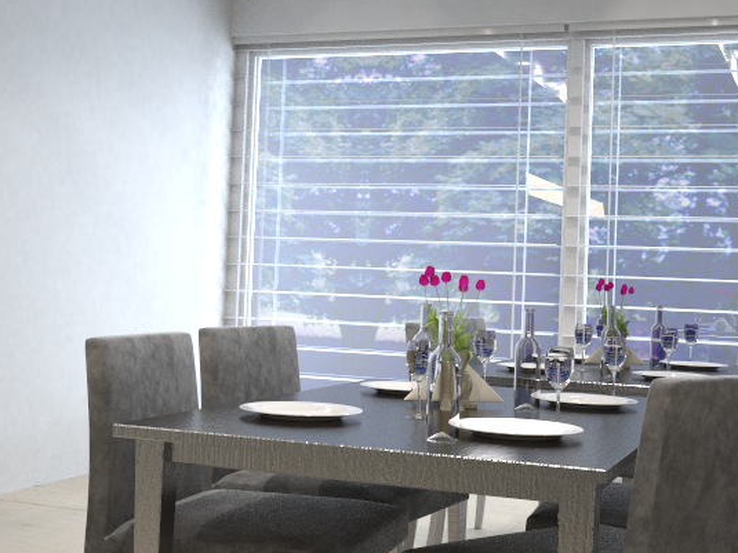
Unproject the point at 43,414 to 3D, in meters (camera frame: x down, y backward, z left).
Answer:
(0.56, -4.94, 1.32)

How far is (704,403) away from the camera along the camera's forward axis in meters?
1.71

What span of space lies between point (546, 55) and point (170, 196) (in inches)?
76.3

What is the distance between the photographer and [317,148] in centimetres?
630

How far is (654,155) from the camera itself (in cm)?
569

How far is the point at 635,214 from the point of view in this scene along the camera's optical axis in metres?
5.72

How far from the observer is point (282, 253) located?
20.9ft

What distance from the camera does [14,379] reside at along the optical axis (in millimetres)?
4748

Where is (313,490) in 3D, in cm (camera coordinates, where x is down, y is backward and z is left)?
(44, -251, 11)

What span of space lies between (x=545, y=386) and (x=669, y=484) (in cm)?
155

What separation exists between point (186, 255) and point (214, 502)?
12.6 feet

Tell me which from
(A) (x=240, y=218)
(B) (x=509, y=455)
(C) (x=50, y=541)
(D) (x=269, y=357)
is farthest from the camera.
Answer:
(A) (x=240, y=218)

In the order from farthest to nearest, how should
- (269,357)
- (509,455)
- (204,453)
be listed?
(269,357)
(204,453)
(509,455)

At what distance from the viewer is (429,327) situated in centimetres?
235

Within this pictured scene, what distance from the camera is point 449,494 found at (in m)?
2.72

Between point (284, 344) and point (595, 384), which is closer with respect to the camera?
point (284, 344)

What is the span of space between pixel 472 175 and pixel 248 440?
4.27 m

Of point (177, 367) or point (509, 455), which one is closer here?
point (509, 455)

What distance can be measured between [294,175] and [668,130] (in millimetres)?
1910

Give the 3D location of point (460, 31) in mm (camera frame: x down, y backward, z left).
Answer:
(-1197, -5907, -443)

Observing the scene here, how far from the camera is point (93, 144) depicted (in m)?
5.18

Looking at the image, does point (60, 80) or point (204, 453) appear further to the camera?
point (60, 80)

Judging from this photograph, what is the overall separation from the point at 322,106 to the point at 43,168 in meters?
1.84
